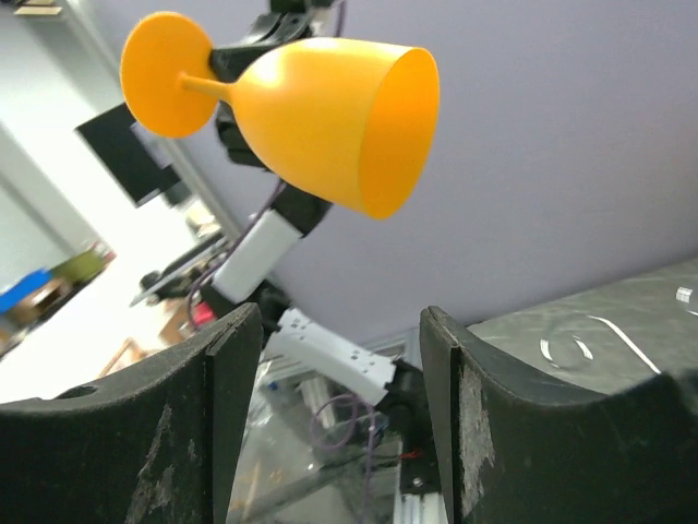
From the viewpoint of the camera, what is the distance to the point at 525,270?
0.86m

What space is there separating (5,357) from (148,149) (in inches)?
79.06

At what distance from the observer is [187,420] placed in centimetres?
8.2

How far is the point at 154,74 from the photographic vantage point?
0.25m

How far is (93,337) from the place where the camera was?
2658 mm

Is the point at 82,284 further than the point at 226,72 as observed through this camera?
Yes

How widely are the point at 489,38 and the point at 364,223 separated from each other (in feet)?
1.26

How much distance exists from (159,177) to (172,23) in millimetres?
809

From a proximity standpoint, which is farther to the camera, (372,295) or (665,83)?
(372,295)

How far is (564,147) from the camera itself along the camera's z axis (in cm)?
72.8

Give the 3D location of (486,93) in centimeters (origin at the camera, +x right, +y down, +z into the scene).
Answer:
(21.3, -27.2, 70.1)

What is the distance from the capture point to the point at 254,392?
1.00 metres

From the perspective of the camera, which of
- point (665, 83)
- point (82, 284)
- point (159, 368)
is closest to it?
point (159, 368)

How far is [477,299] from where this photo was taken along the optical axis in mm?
912

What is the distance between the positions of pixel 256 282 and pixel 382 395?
0.835ft

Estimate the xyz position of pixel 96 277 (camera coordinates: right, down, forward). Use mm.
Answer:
(-1776, 129, 2897)

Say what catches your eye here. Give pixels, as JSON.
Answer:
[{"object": "glass", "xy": [326, 120]}]

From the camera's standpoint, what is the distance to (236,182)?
0.85m
